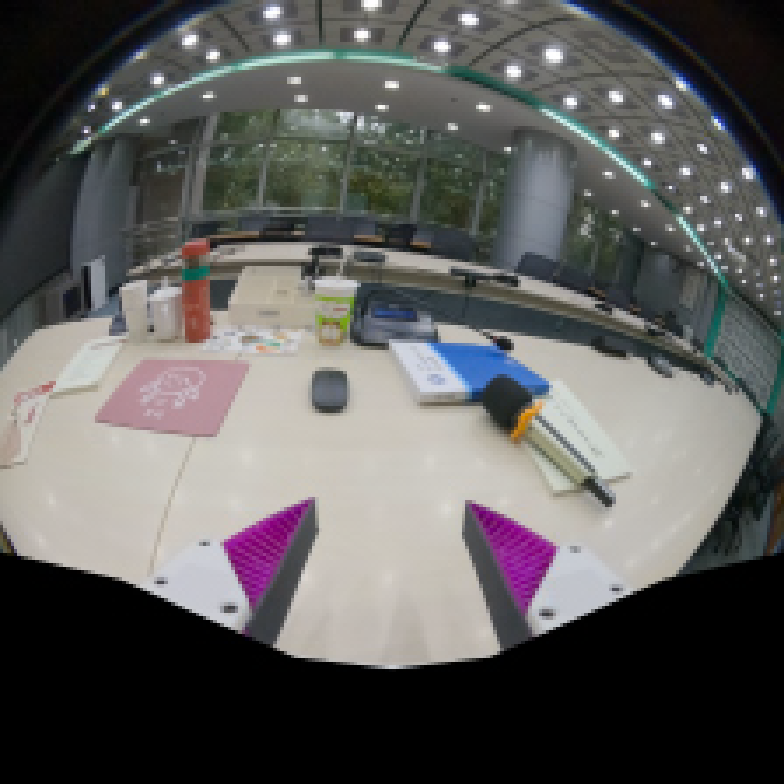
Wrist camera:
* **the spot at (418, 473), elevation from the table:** 0.0 inches
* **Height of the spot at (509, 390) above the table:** 2.7 inches
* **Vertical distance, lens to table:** 10.8 inches
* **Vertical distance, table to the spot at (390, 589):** 0.0 inches
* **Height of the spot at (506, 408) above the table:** 1.9 inches
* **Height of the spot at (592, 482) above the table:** 1.1 inches
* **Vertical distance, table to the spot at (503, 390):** 2.5 inches
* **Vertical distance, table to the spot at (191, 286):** 5.0 inches
